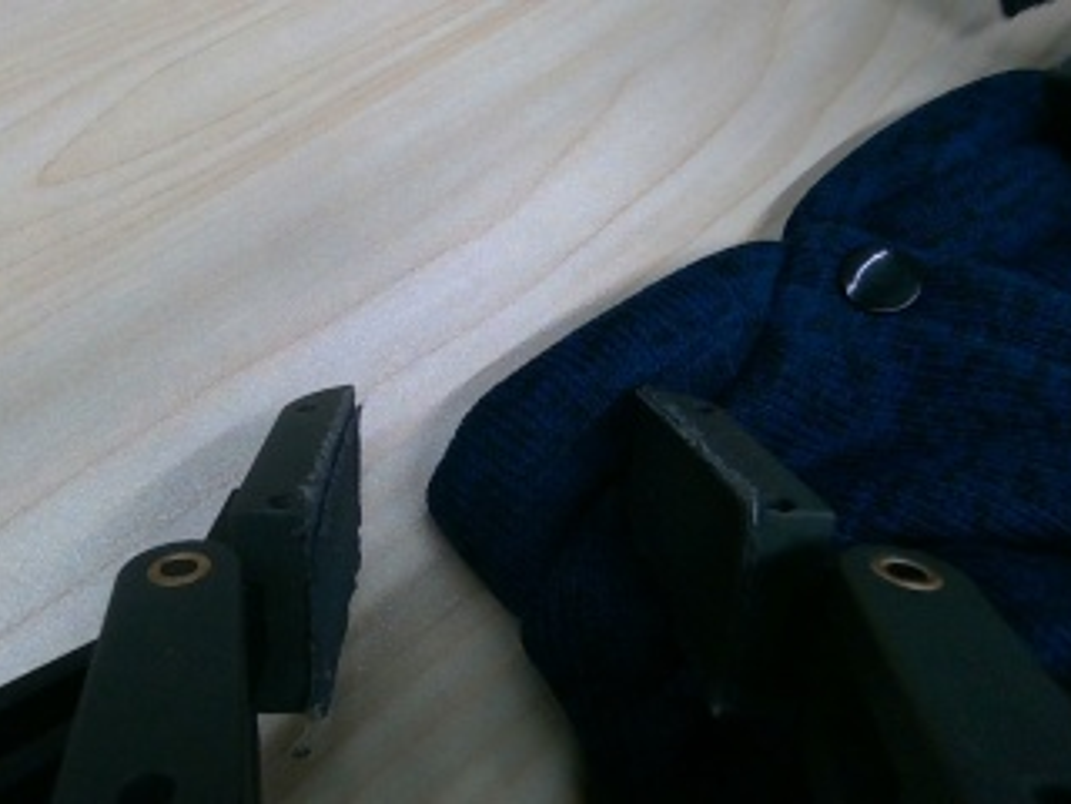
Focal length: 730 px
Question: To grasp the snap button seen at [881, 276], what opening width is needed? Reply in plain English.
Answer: The breadth of the snap button seen at [881, 276] is about 1.1 cm.

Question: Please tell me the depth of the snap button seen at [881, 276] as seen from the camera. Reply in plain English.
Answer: The snap button seen at [881, 276] sits 10.2 cm from the camera.

